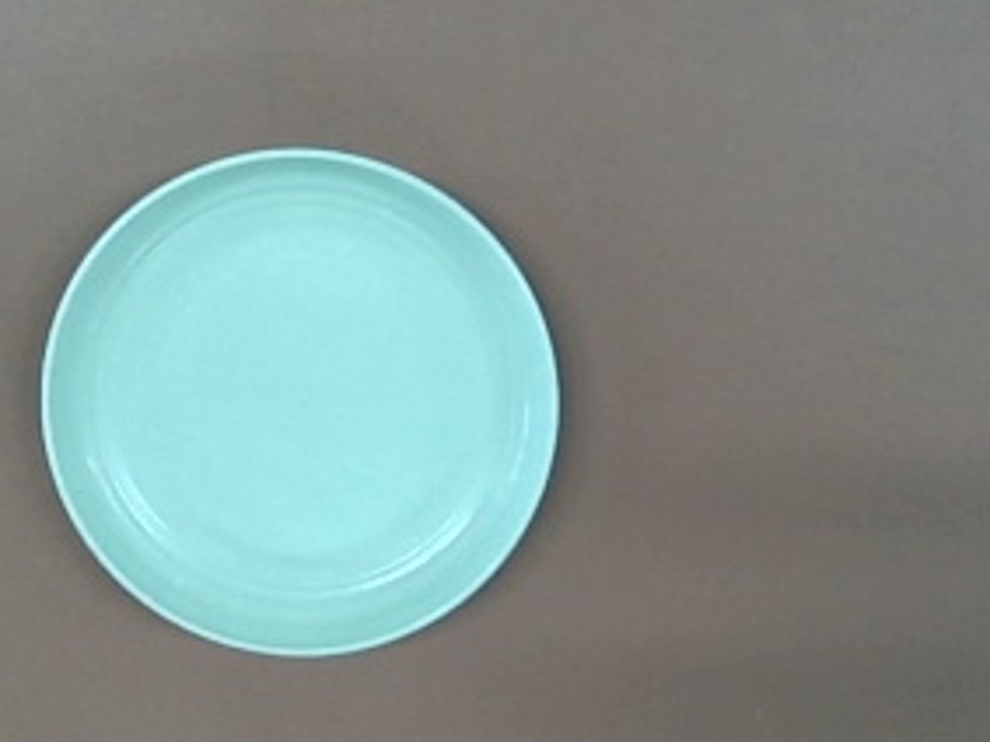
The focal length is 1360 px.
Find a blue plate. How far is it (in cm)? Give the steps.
Location: (299, 355)
Edges: (43, 402), (557, 402)
Apparent span = 557 − 43 = 514 px
Physical span ≈ 19.8 cm
Distance from the camera = focal length × physical span / apparent span = 1360 × 19.8 / 514 = 52.4 cm
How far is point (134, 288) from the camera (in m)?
0.524
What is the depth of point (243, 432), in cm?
54.3
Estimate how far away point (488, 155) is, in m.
0.521
